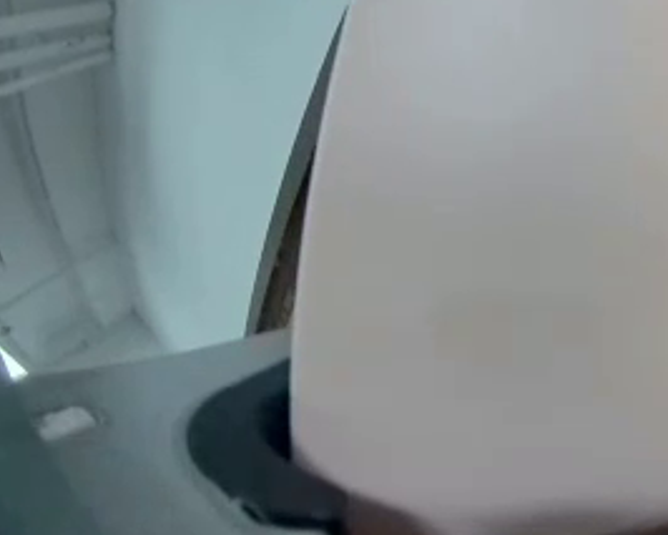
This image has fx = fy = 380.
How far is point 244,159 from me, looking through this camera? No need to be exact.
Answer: Maybe 54 inches.
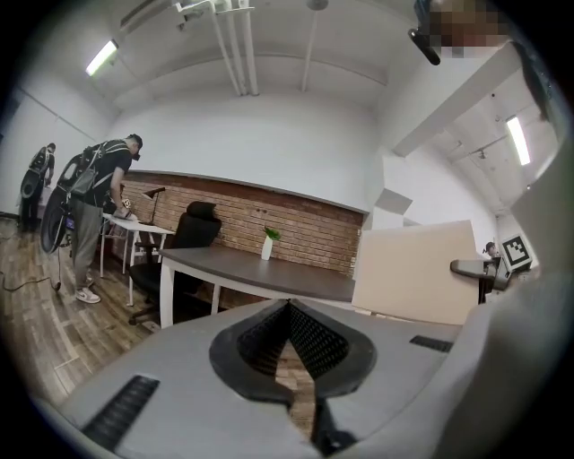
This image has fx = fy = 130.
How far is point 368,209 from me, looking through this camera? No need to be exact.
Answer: Maybe 53 inches.
